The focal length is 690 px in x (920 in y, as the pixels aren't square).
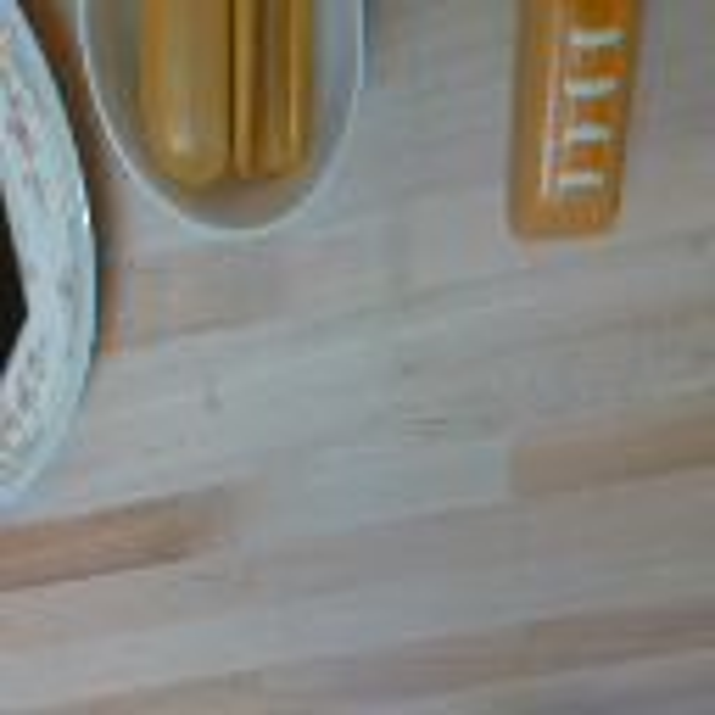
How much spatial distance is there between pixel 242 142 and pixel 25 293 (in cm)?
13.5

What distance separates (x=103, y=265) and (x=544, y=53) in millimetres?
227

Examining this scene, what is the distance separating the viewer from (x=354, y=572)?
42.8 centimetres

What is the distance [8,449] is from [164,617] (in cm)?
12.5

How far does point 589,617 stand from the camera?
44.0 cm

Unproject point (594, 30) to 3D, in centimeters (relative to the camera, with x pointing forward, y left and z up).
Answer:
(29.8, -10.1, 10.4)

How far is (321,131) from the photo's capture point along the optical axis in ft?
1.001

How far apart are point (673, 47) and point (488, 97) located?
0.084m

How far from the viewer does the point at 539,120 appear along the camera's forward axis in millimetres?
317

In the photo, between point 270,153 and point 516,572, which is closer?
point 270,153

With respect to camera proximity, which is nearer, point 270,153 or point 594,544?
point 270,153

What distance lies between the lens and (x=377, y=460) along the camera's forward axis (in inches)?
15.71

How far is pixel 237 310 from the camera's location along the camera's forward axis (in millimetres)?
365

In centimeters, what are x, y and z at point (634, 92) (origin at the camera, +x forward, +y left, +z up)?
(32.6, -12.9, 9.3)

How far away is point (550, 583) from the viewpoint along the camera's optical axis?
43.1cm

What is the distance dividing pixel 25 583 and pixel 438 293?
288 mm

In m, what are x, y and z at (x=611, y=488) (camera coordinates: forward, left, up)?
(0.405, -0.148, -0.058)

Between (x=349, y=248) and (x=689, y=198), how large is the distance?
0.170 m

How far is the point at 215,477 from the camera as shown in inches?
15.84

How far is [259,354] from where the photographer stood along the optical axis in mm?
375
